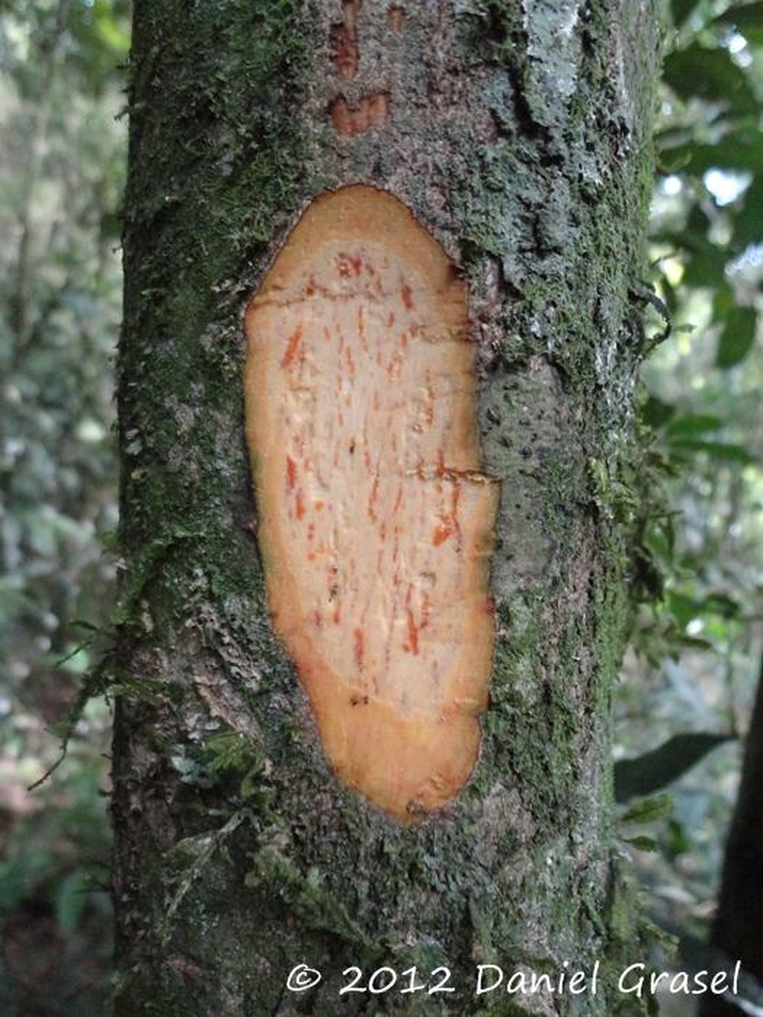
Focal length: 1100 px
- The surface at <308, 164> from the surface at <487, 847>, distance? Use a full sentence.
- The segment joining the surface at <308, 164> and the surface at <487, 847> has a length of 167 mm.
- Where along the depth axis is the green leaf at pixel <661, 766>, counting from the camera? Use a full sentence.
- Measured from the camera, the green leaf at pixel <661, 766> is 427 mm away.
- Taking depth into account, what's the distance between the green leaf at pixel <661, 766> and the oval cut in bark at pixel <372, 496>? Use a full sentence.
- The segment joining the green leaf at pixel <661, 766> and the oval cut in bark at pixel <372, 496> has a length of 225 mm.
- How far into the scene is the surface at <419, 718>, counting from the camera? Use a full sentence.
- The depth of the surface at <419, 718> is 260 mm.
